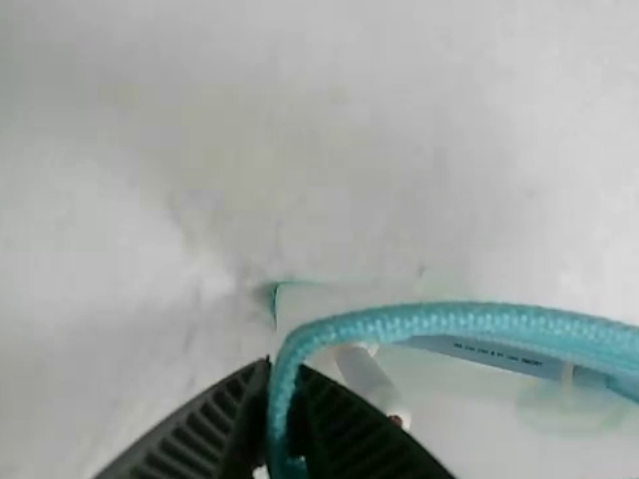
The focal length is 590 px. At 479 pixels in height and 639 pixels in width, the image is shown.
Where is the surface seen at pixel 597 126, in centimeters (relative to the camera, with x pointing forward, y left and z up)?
(34.7, -15.9, 6.5)

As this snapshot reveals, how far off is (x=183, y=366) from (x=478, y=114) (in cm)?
20.8

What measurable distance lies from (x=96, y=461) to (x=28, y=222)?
118 mm

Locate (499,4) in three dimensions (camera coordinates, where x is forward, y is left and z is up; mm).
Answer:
(344, -102, 133)

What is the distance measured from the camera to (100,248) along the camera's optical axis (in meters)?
0.286

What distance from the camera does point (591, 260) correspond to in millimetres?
336

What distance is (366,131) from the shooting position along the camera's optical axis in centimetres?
32.0

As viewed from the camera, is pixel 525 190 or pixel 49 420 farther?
pixel 525 190

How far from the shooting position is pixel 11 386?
0.891 ft

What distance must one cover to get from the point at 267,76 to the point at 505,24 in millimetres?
141

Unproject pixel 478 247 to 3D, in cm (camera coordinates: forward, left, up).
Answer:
(32.5, -8.6, -0.4)

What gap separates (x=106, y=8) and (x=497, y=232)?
236 mm

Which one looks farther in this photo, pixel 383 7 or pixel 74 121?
pixel 383 7

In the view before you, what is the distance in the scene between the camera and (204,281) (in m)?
0.294

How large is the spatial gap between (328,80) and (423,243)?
0.330 feet

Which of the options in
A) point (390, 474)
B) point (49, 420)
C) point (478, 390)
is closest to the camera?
point (390, 474)

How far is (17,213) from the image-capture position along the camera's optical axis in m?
0.281

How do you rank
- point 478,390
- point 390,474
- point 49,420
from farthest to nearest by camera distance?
point 478,390 → point 49,420 → point 390,474

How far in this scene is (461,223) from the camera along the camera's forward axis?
1.063 ft

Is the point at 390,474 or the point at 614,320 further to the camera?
the point at 614,320

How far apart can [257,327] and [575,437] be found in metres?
0.184

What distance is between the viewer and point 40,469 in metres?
0.270

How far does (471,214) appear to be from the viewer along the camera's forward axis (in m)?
0.326
